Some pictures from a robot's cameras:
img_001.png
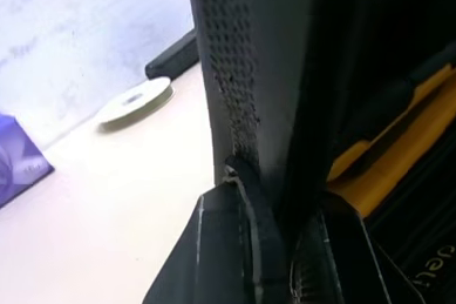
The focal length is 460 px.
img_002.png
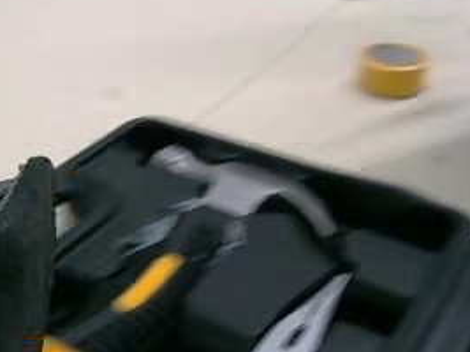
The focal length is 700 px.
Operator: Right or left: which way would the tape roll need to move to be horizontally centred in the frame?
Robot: Left.
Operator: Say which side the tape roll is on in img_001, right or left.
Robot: Left.
